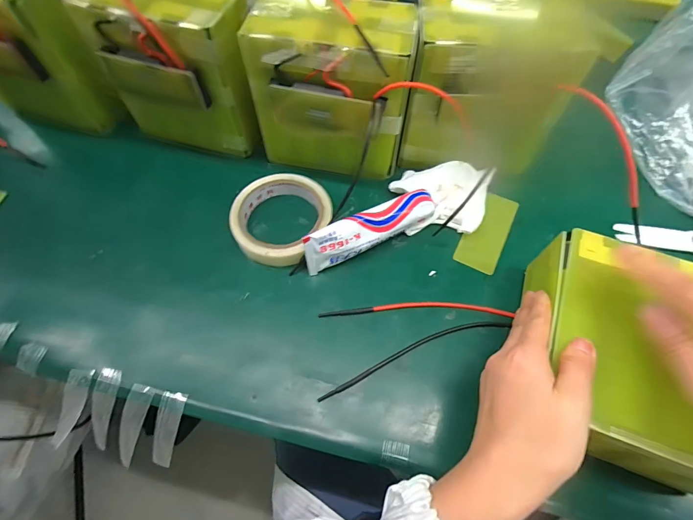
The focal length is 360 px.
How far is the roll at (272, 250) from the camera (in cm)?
36.3
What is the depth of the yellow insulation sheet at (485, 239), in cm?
37.1
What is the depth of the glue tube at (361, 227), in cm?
34.4
